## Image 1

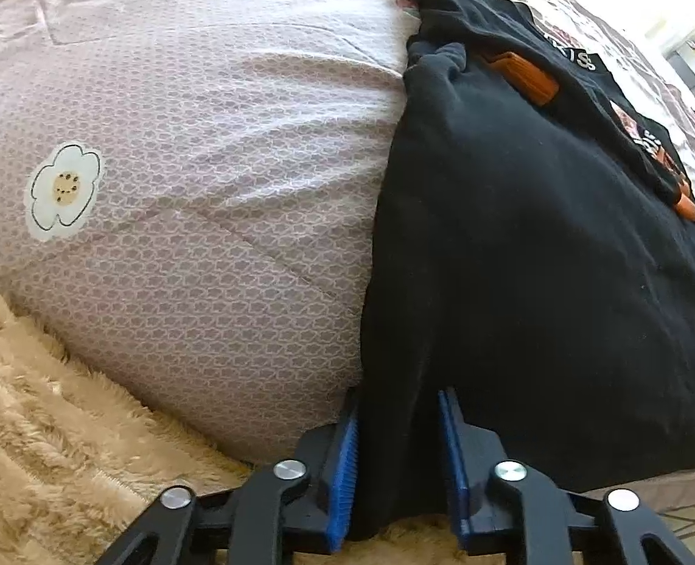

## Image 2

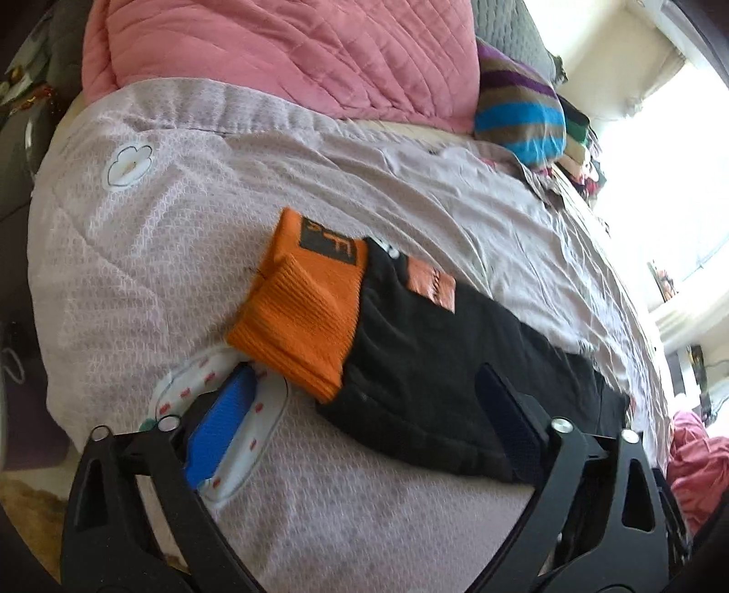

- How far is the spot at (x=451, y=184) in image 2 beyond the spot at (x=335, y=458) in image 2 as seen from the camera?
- Around 16.9 centimetres deeper.
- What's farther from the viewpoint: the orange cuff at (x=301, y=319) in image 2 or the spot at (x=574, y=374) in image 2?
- I'd go with the spot at (x=574, y=374) in image 2.
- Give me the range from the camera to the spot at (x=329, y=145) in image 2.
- Around 20.4 centimetres.
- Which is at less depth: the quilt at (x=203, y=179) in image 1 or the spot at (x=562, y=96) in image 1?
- It looks like the quilt at (x=203, y=179) in image 1 is nearer.
